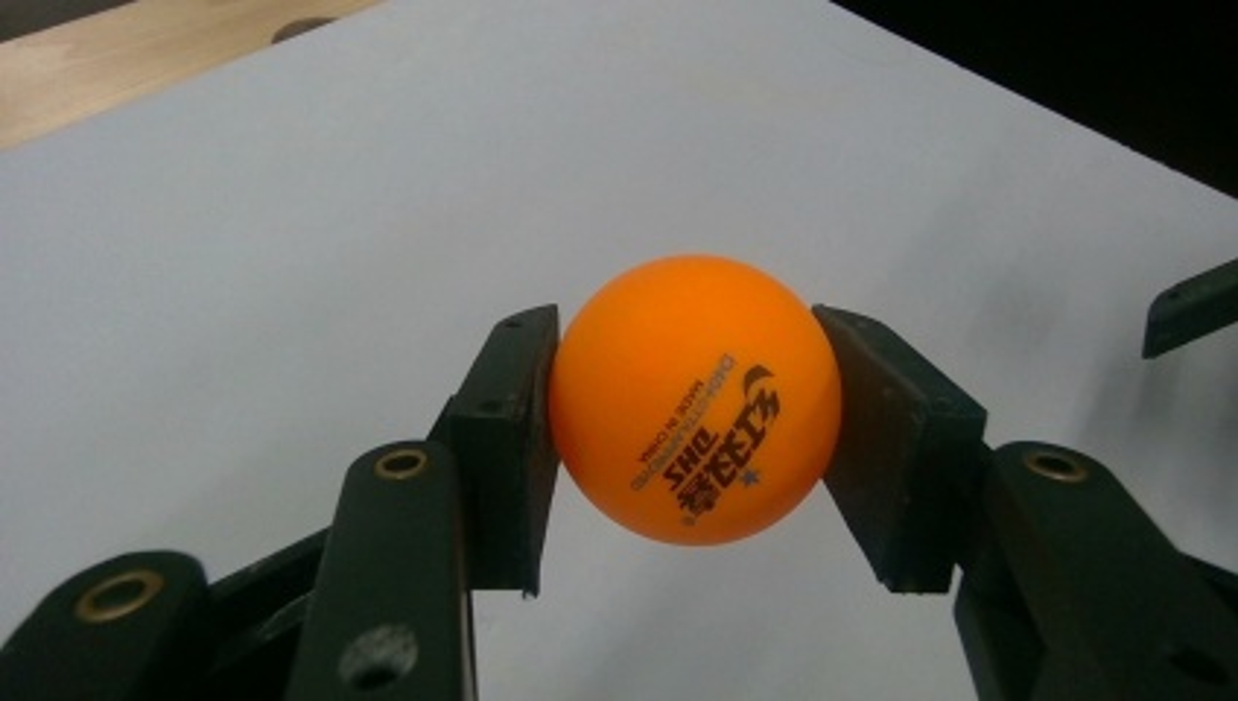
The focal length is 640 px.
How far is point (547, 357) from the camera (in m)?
0.096
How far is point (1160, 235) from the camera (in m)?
0.311
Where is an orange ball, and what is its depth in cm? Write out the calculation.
Position in the image: (693, 372)
Opposite edges: (592, 297), (795, 500)
Apparent span = √((795 - 592)² + (500 - 297)²) = 287 px
Physical span ≈ 4.0 cm
Depth = focal length × physical span / apparent span = 640 × 4.0 / 287 = 8.9 cm
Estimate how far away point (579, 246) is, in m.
0.252
